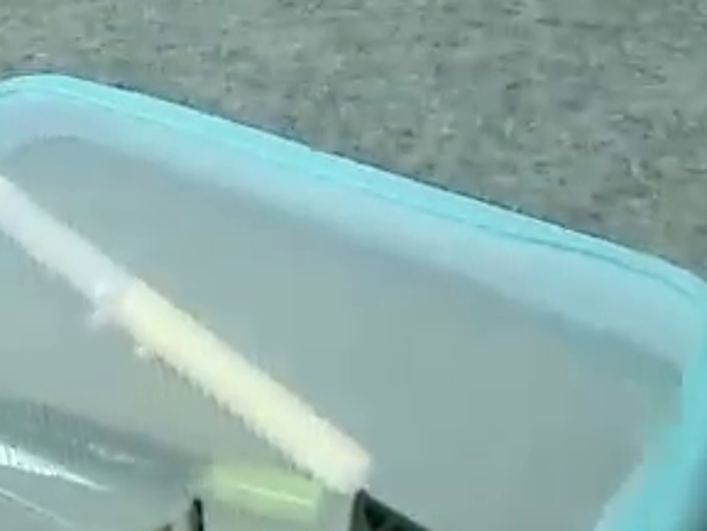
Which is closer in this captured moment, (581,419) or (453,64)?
(581,419)

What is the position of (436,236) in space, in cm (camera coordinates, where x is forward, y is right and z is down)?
(24.6, 1.8, -0.6)

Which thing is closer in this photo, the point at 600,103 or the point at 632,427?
the point at 632,427

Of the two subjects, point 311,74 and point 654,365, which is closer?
point 654,365

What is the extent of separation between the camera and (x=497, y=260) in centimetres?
24.0

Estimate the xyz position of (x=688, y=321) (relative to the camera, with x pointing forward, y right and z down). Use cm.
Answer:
(22.1, 6.7, 1.1)

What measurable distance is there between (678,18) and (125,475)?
190mm

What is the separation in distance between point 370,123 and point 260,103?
2.9 cm

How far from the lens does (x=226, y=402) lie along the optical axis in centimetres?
21.3

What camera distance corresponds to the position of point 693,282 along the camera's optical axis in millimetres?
224

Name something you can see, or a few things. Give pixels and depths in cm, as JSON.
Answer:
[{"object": "white pen", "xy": [157, 326], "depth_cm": 22.5}, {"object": "green-tipped pen", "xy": [1, 427], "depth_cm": 21.1}]

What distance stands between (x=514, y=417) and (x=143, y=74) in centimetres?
14.4

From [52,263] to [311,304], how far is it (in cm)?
5.7

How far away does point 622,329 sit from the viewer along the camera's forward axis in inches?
8.99

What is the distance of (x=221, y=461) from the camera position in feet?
0.67

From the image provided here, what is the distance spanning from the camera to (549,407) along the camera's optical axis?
0.682 ft

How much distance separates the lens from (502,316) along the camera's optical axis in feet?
0.76

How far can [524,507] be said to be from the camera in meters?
0.20
